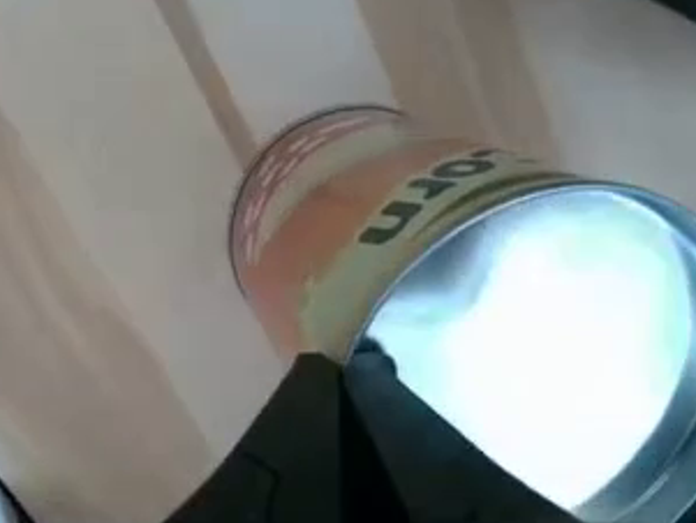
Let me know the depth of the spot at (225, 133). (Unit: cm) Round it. 17
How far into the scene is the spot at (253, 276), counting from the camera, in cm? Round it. 16
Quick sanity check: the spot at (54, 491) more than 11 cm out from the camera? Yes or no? yes
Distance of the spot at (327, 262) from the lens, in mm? 122
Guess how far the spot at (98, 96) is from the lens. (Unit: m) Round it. 0.16
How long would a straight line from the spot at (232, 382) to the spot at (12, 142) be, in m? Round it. 0.08
